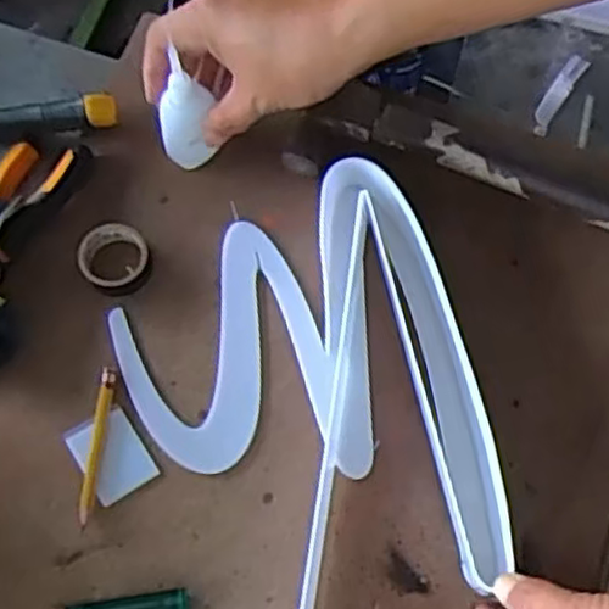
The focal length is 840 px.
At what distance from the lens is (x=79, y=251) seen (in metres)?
0.556

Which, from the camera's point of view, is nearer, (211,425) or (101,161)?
(211,425)

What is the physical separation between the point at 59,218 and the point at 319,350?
196mm

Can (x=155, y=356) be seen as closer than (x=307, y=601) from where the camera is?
No

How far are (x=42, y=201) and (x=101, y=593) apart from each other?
0.258 meters

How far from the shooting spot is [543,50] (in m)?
0.638

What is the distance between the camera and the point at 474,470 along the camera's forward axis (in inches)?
20.22

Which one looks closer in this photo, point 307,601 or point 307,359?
point 307,601

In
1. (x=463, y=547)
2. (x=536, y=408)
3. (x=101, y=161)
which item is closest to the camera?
(x=463, y=547)

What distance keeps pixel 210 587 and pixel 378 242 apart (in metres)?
0.244

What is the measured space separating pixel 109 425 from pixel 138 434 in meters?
0.019

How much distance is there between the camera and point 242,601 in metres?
0.497

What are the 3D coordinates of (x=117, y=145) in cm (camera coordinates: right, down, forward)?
(-13.1, -11.1, 60.7)

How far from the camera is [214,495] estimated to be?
0.519m

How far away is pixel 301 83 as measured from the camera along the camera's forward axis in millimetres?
493

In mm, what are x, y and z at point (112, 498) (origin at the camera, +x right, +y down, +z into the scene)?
(-117, 119, 520)

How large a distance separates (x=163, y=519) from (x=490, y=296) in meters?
0.257

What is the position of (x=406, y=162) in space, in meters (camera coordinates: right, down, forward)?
(0.070, -0.098, 0.583)

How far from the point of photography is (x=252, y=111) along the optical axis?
523 mm

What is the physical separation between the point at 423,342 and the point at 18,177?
0.998ft

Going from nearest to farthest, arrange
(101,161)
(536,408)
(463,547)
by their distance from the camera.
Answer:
(463,547), (536,408), (101,161)

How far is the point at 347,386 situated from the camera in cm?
53.1

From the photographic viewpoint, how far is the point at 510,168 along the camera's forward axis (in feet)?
1.854
